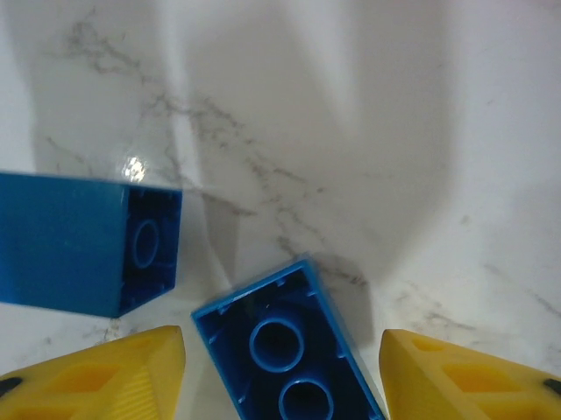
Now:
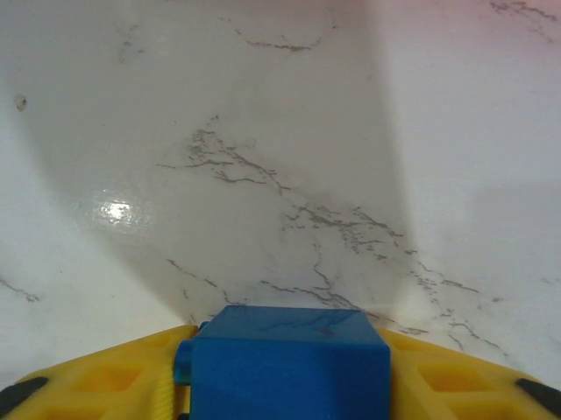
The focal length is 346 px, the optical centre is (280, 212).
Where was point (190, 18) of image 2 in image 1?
out of view
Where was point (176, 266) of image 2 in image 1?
[53, 143]
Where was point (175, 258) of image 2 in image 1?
[52, 136]
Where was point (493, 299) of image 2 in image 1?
[318, 189]
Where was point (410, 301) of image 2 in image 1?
[244, 185]
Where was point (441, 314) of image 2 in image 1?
[270, 199]
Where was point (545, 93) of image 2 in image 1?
out of view
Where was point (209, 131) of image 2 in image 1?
[87, 24]
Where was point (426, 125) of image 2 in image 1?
[275, 25]
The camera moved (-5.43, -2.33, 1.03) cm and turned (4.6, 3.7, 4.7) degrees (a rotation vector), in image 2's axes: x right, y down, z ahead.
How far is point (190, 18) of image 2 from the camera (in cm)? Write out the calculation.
Match in image 1: out of view, so can't triangulate
Depth by eye ≈ 10.5 cm
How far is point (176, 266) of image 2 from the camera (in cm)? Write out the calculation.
Match in image 1: (53, 143)
Lens distortion: small
With the camera's turn undone = (53, 143) rotated by (-4.6, -3.7, -4.7) degrees = (18, 189)
Disparity in x = 18 - 176 = -158 px
Pixels from centre = 18 - 280 = -262 px
Depth = (focal length · move right - pixels from centre · move ahead) / disparity = (346 · (-5.43) - (-262) · 1.03) / (-158) = (-1878.78 - (-269.86)) / (-158) = -1608.92 / (-158) = 10.2 cm
